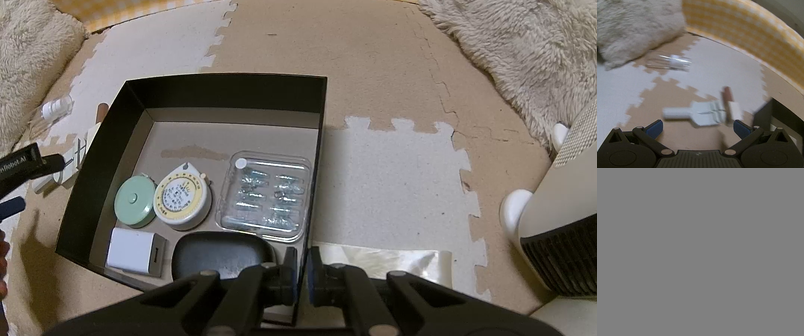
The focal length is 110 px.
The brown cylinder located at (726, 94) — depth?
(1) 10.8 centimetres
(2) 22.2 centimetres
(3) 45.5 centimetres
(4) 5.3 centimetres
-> (2)
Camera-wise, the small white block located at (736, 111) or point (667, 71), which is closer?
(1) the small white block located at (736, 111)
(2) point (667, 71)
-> (1)
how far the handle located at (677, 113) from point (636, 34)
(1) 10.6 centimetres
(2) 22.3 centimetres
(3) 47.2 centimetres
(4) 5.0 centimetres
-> (2)
